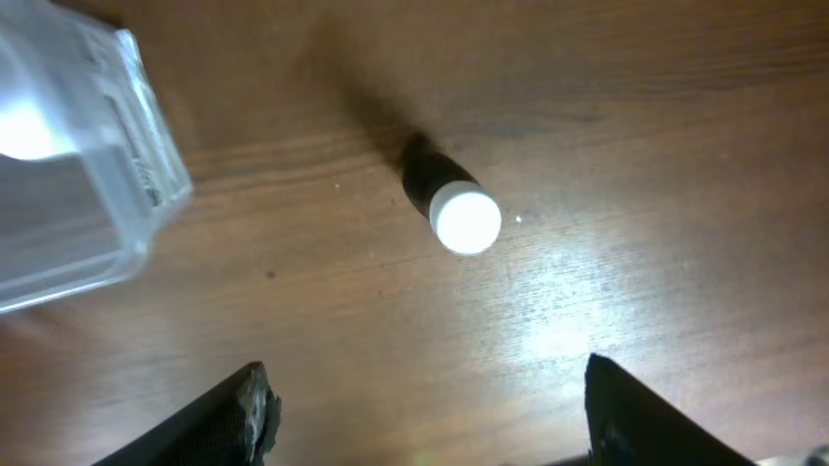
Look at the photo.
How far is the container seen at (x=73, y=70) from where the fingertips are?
188 millimetres
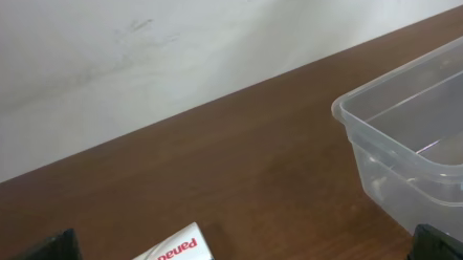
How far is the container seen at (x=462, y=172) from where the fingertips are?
158 millimetres
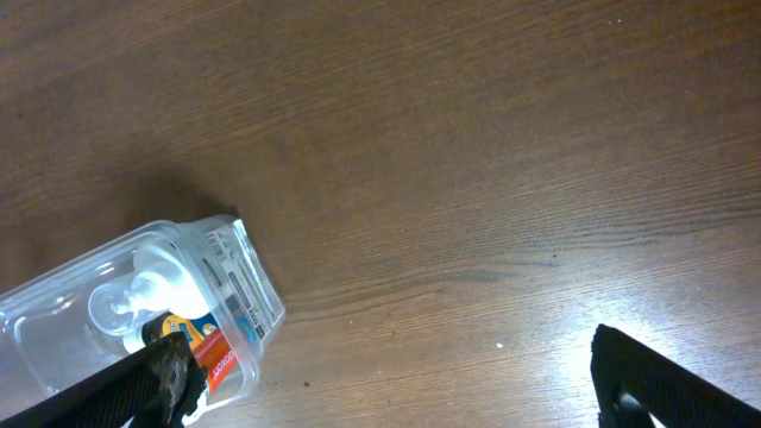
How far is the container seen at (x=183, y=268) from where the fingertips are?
195 millimetres
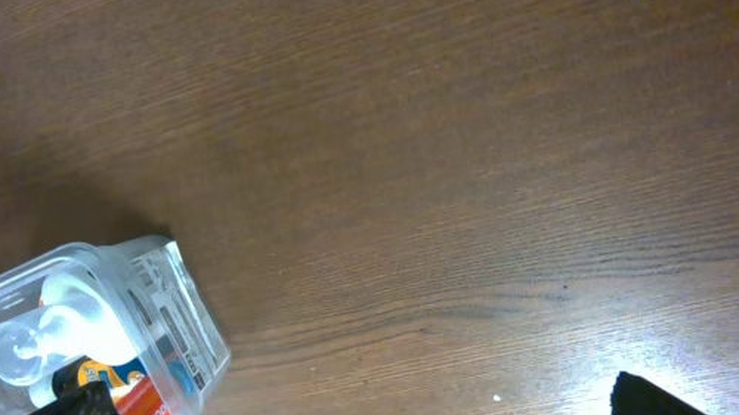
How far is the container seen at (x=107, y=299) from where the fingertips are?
194 millimetres
